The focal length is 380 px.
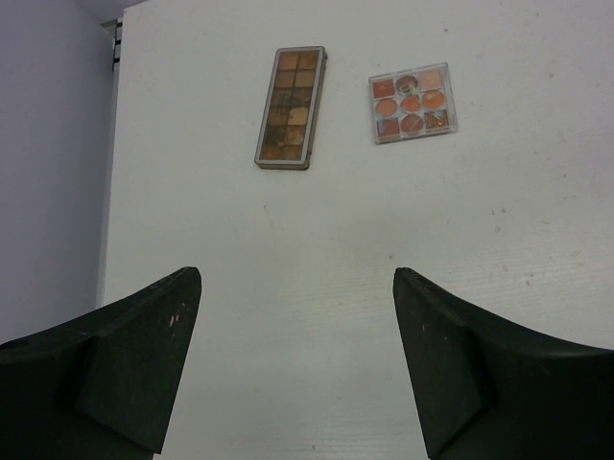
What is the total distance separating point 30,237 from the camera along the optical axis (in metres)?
0.357

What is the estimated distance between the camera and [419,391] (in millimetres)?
114

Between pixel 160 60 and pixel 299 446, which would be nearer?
pixel 299 446

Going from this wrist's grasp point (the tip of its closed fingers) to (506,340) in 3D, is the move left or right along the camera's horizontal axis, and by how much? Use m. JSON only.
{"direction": "right", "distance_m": 0.045}

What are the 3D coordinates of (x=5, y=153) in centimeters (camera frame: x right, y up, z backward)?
(-28.4, 7.6, -34.6)

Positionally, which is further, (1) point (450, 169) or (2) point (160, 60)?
(2) point (160, 60)

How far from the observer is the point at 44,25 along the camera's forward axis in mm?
409

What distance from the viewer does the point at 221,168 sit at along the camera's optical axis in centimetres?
37.2

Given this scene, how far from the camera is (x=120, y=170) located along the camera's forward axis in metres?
0.409

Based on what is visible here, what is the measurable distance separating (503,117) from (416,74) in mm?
85

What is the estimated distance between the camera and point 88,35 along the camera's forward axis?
46.8 centimetres

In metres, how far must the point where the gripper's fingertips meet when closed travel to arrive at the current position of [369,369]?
0.170

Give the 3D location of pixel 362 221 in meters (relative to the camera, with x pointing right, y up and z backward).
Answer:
(0.045, 0.011, -0.319)

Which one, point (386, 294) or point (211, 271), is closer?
point (386, 294)

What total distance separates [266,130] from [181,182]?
102 mm

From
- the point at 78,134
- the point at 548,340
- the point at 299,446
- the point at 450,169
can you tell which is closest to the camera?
the point at 548,340

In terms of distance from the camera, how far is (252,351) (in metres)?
0.315

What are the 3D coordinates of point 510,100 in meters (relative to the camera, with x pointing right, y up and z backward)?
(0.169, 0.113, -0.312)

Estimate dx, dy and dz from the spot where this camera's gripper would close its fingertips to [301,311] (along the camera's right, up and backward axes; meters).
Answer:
(-0.001, -0.048, -0.163)

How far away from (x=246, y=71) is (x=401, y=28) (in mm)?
162

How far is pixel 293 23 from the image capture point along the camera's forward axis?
39.6 centimetres

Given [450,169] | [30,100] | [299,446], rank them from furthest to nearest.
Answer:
[30,100]
[450,169]
[299,446]

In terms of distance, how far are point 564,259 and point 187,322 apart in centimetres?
26.7

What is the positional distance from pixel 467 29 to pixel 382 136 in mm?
131

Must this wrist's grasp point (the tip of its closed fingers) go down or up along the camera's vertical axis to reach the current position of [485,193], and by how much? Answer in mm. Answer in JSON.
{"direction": "up", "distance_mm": 50}

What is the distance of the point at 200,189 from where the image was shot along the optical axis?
0.373 meters

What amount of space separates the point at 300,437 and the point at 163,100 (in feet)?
1.211
